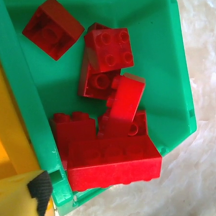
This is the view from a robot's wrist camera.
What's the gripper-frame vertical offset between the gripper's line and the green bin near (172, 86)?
up by 2.3 cm
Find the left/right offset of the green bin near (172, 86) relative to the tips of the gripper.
right by 2.9 cm
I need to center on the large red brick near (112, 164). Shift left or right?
left
